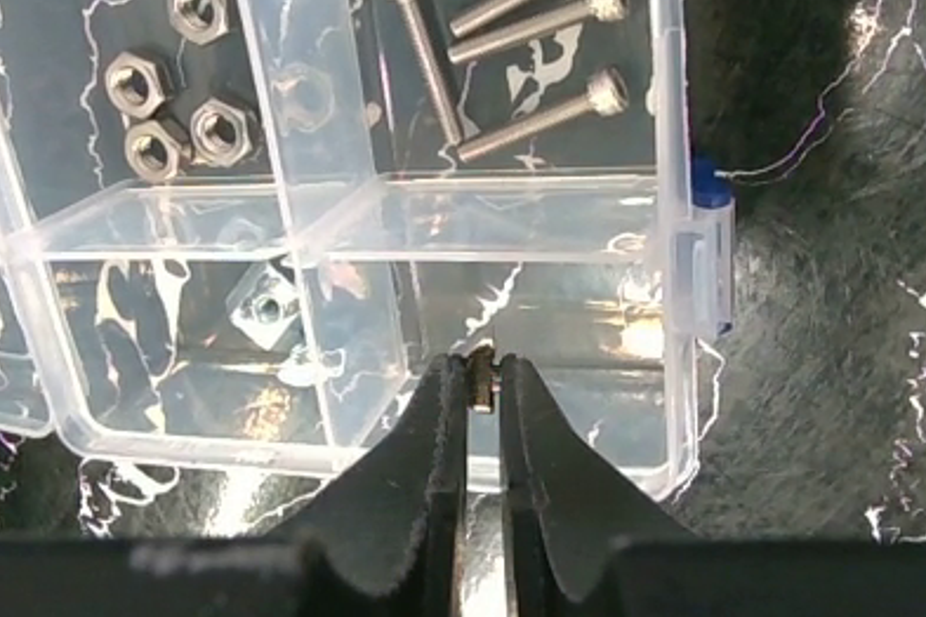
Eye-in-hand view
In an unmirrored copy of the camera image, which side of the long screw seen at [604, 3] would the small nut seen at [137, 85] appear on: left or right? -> Left.
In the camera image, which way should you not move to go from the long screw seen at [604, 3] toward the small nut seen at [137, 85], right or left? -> Right.
